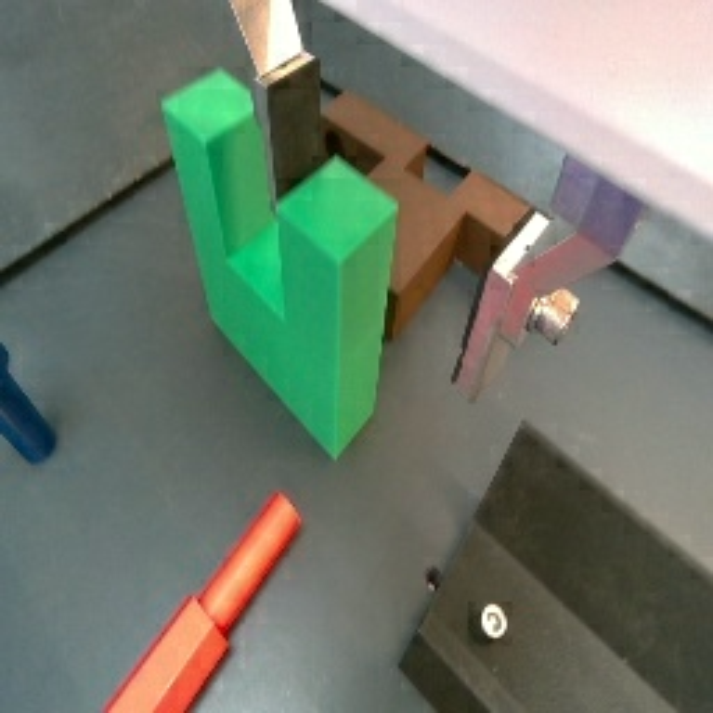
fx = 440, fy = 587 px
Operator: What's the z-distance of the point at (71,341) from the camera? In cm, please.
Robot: 24.3
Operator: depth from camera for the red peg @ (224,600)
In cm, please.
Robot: 16.7
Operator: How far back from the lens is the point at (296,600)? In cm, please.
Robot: 18.4
